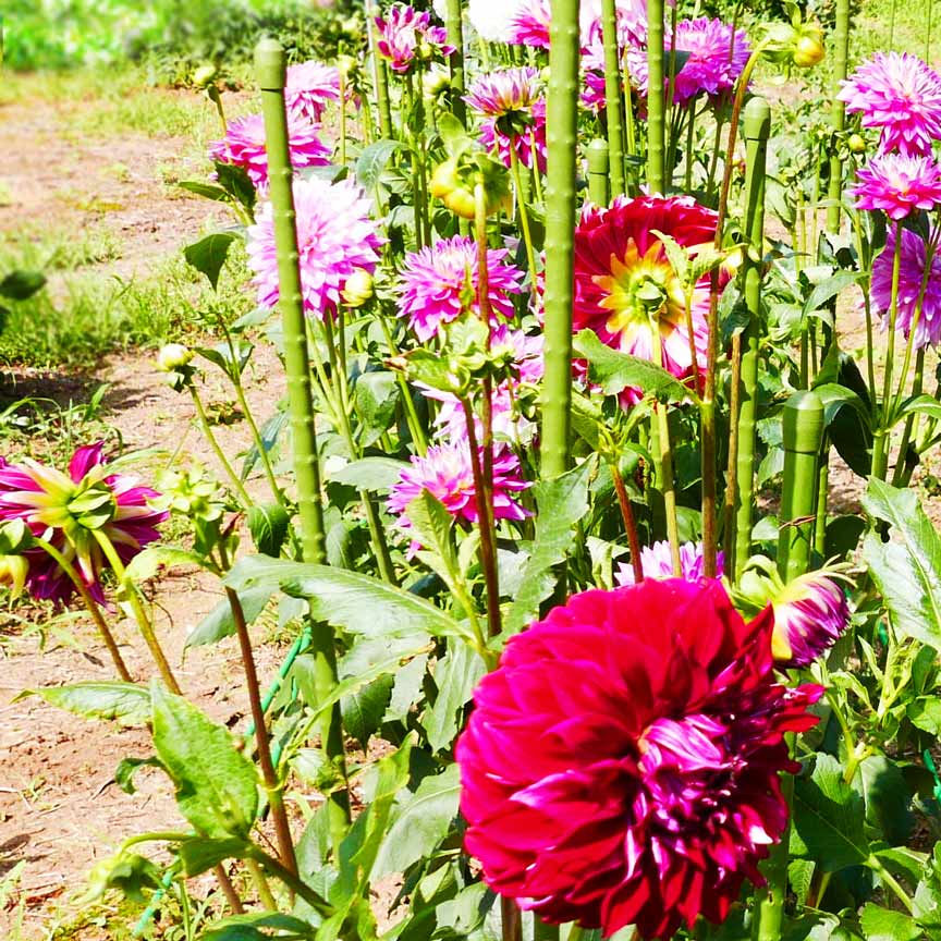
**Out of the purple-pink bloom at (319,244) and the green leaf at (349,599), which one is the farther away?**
For the purple-pink bloom at (319,244) versus the green leaf at (349,599), the deeper object is the purple-pink bloom.

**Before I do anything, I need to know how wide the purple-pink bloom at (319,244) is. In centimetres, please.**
From the image, the width of the purple-pink bloom at (319,244) is estimated at 13.5 centimetres.

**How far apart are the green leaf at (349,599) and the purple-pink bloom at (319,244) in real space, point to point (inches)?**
distance from the green leaf at (349,599) to the purple-pink bloom at (319,244) is roughly 20.1 inches

